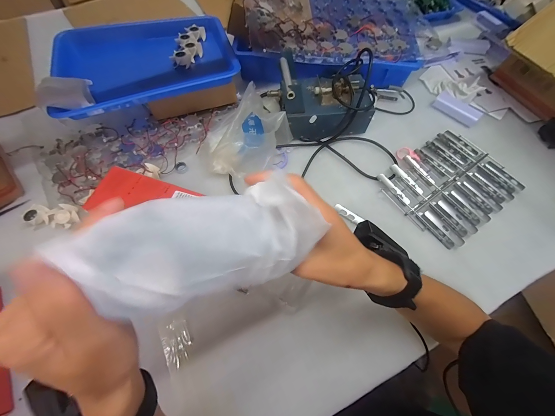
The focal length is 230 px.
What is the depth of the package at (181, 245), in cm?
14.8
